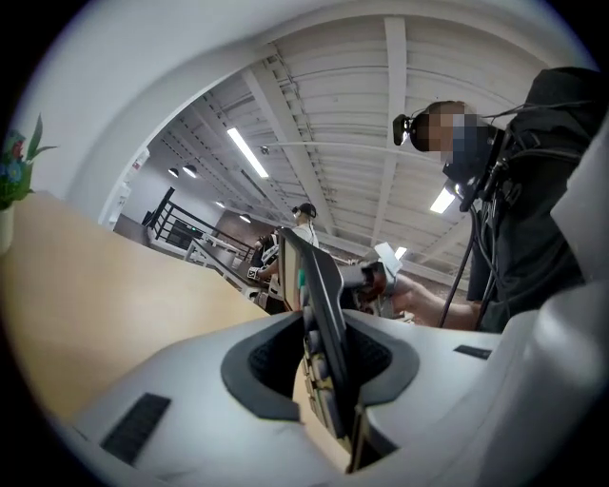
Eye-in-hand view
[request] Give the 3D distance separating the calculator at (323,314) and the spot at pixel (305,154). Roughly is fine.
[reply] 2.9 m
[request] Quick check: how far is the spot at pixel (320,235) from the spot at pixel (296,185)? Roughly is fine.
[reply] 1.9 m
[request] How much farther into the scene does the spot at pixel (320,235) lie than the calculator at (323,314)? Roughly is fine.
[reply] 4.8 m
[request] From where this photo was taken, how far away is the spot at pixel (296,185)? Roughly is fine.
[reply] 3.6 m
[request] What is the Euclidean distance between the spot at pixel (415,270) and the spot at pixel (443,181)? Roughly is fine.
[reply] 2.9 m
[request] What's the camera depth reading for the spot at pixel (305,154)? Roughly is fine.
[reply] 2.4 m
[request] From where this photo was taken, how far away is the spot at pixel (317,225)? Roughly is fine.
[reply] 4.7 m
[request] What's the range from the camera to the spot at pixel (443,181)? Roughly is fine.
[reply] 1.6 m
